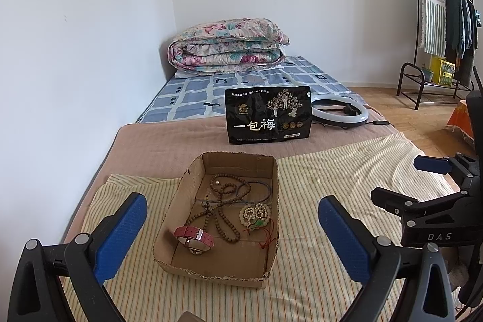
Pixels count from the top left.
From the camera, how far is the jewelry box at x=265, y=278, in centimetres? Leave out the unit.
21.3
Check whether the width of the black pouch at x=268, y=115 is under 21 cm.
yes
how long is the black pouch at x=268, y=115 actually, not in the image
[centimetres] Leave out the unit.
23.7
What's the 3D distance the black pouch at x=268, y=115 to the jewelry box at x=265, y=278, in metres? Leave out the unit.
0.411
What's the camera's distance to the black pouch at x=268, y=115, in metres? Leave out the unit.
0.545
